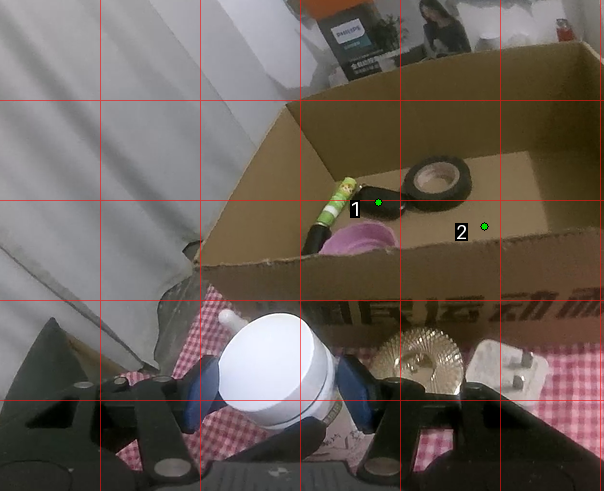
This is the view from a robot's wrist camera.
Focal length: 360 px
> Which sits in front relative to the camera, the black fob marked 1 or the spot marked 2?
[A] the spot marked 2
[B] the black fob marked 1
[A] the spot marked 2
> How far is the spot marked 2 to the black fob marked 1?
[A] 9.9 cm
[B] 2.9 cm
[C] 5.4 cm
[A] 9.9 cm
